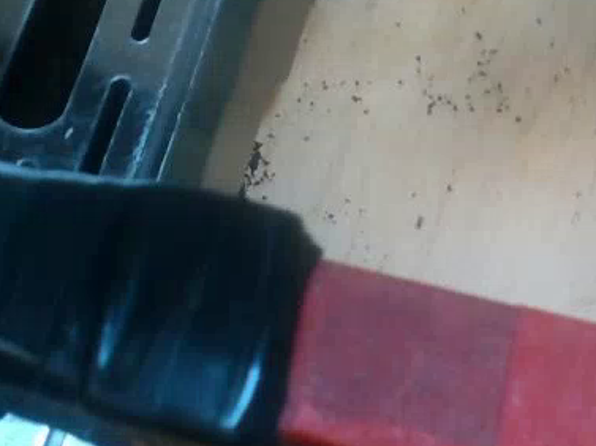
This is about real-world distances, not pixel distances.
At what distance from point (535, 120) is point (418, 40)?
0.171 ft

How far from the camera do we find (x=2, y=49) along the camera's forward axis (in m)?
0.274

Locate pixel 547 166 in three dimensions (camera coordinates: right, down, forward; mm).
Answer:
(86, -19, 333)

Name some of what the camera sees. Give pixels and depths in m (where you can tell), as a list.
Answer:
- handle [48,296]
- table [554,106]: 0.344 m

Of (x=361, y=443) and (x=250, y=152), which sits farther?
(x=250, y=152)

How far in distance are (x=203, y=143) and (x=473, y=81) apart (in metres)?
0.121

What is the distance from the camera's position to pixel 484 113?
343 millimetres

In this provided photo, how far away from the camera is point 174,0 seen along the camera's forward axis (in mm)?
276

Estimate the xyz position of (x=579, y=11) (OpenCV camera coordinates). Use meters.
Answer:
(0.104, -0.077, 0.363)

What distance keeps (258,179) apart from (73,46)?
0.259ft

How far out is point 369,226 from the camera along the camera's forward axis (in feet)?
1.059

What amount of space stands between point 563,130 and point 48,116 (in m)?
0.176

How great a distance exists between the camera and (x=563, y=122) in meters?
0.341

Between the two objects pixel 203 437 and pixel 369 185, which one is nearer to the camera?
pixel 203 437

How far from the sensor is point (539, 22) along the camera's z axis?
360mm

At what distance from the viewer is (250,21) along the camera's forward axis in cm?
29.0

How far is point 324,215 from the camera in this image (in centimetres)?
32.4
